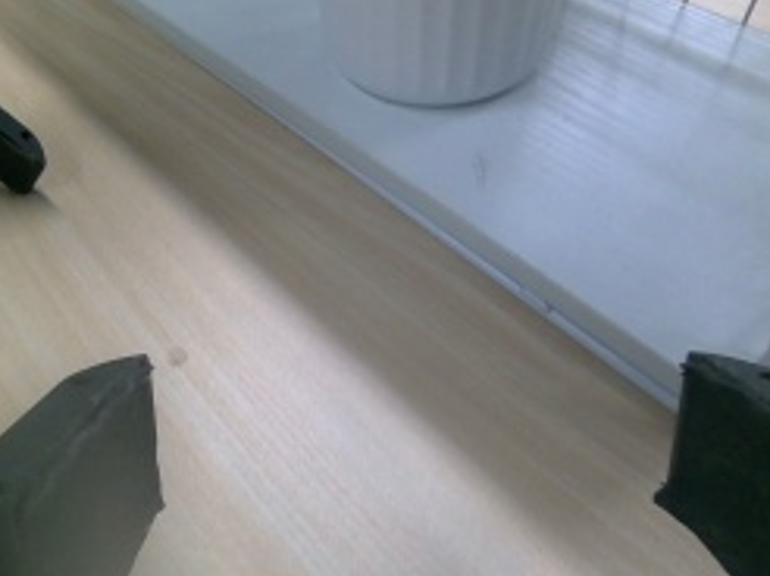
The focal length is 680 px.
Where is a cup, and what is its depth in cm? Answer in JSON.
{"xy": [439, 39], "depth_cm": 20.8}
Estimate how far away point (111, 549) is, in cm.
8.4
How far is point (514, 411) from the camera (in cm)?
17.9
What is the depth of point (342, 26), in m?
0.224
